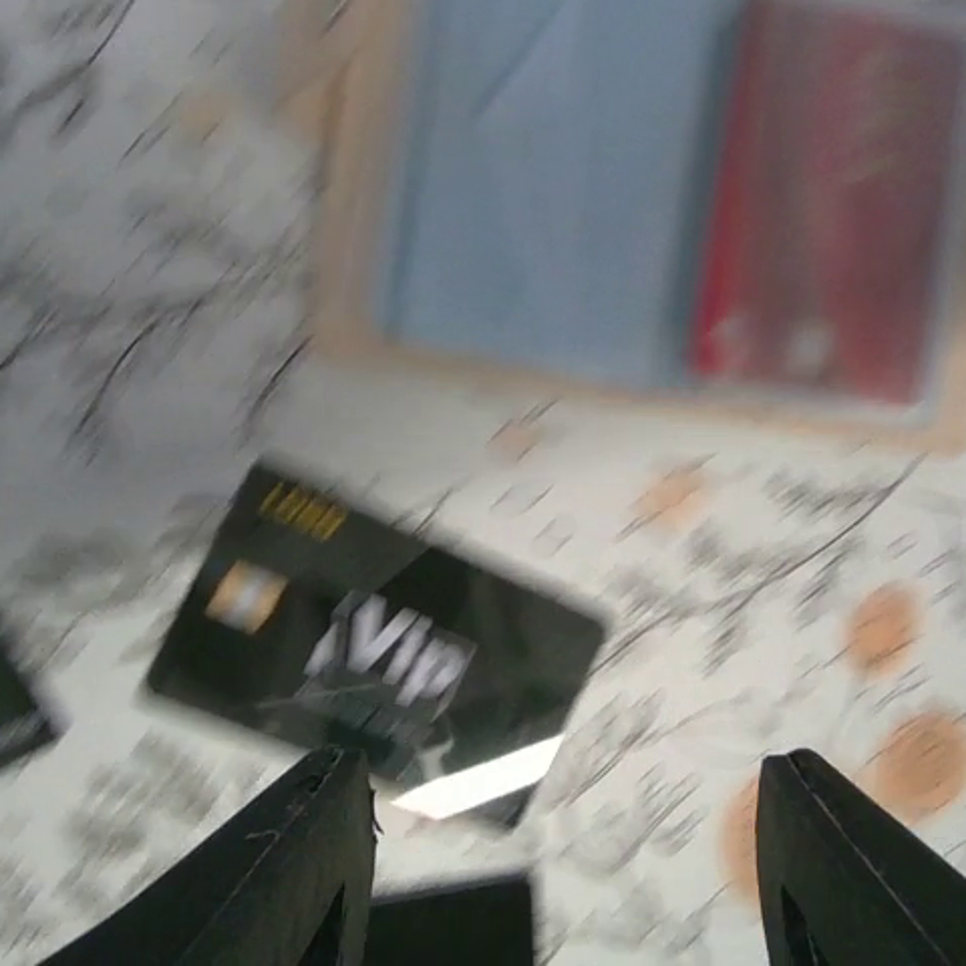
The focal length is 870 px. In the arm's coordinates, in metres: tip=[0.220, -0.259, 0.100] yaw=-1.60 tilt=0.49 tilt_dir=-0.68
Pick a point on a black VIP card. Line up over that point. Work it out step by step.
Black VIP card: at (351, 638)
Spot straight below the gripper: (433, 620)
Offset right in the picture ≈ -0.018 m
Offset up in the picture ≈ -0.003 m
Picture right, in the arm's axes = (cos(yaw), sin(yaw)) = (cos(-1.60), sin(-1.60)) = (-0.029, -1.000)
Picture up, in the arm's axes = (-sin(yaw), cos(yaw)) = (1.000, -0.029)
Move = offset right × picture right + offset up × picture up = -0.018 × (-0.029, -1.000) + (-0.003) × (1.000, -0.029) = (-0.002, 0.018) m
Target = tip + move = (0.220, -0.259) + (-0.002, 0.018) = (0.218, -0.241) m
Distance to move = √((-0.002)² + 0.018²) = 0.018 m
Lined up to begin with (within 0.02 m)? 0.018 < 0.02, so yes
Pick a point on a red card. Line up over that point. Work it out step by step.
Red card: at (818, 306)
Spot straight below the gripper: (433, 620)
Offset right in the picture ≈ 0.092 m
Offset up in the picture ≈ 0.069 m
Picture right, in the arm's axes = (cos(yaw), sin(yaw)) = (cos(-1.60), sin(-1.60)) = (-0.029, -1.000)
Picture up, in the arm's axes = (-sin(yaw), cos(yaw)) = (1.000, -0.029)
Move = offset right × picture right + offset up × picture up = 0.092 × (-0.029, -1.000) + 0.069 × (1.000, -0.029) = (0.066, -0.094) m
Target = tip + move = (0.220, -0.259) + (0.066, -0.094) = (0.286, -0.353) m
Distance to move = √(0.066² + (-0.094)²) = 0.115 m
Lined up to begin with (within 0.02 m)? 0.115 ≥ 0.02, so no
